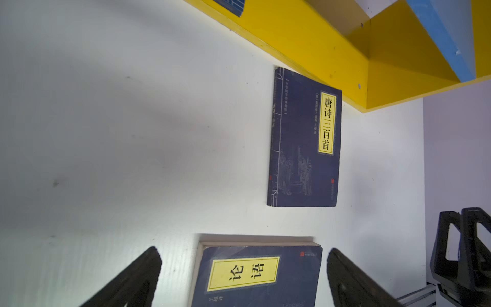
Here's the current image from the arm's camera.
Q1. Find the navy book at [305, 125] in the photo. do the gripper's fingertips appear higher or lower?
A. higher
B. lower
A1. B

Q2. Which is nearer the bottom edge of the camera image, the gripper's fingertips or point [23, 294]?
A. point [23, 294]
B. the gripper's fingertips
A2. A

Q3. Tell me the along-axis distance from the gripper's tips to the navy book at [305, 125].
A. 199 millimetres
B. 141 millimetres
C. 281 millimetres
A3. A

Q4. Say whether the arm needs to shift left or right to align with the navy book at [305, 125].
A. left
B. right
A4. B

